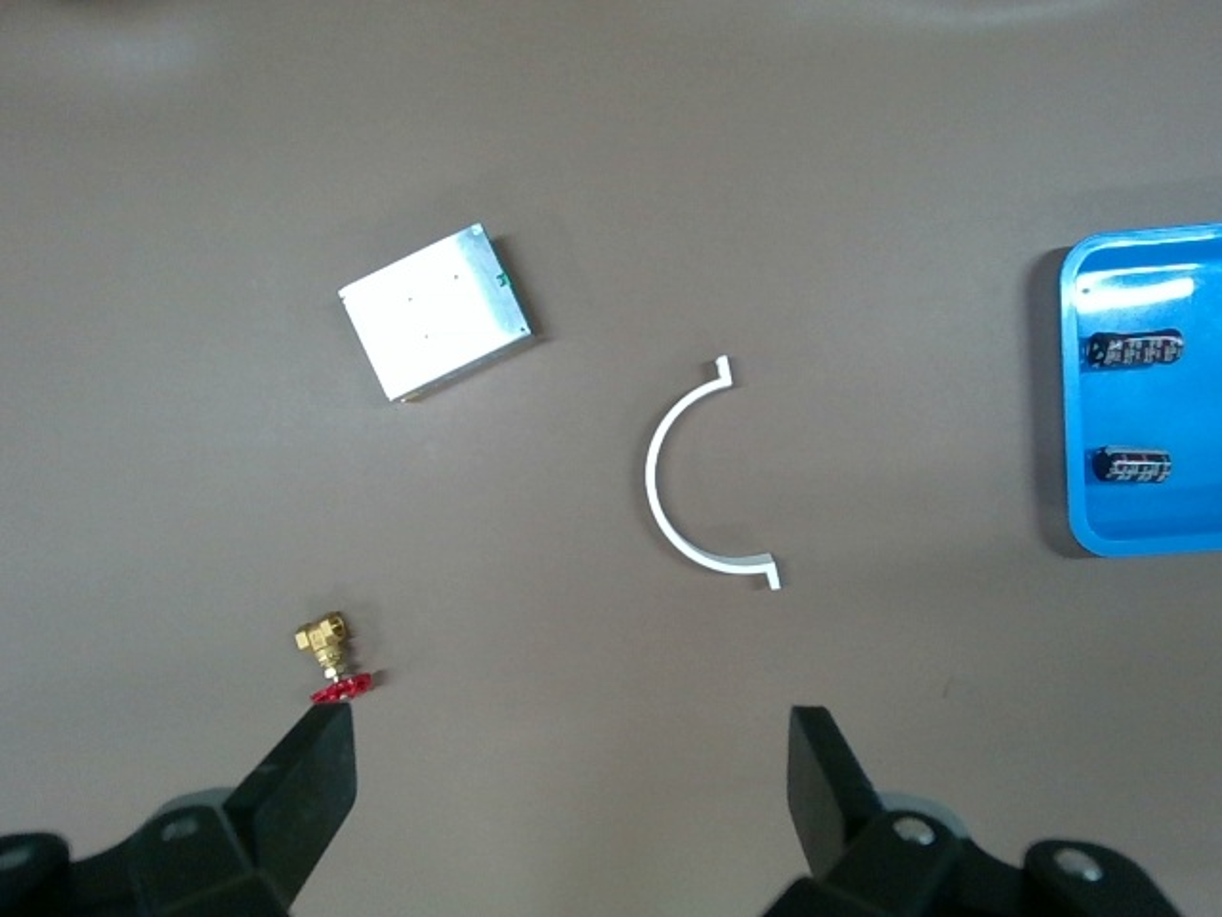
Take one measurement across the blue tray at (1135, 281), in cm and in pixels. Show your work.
True span ≈ 26.1 cm
Opposite edges: (1141, 230), (1141, 553)
Span in pixels = 553 − 230 = 323 px
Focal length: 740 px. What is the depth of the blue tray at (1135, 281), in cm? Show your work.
Depth = focal length × true span / span in pixels = 740 × 26.1 / 323 = 59.8 cm
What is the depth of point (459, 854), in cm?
66.8
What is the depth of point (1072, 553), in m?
0.637
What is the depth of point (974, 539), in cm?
63.8
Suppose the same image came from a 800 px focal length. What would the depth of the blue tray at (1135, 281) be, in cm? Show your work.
Depth = focal length × true span / span in pixels = 800 × 26.1 / 323 = 64.6 cm
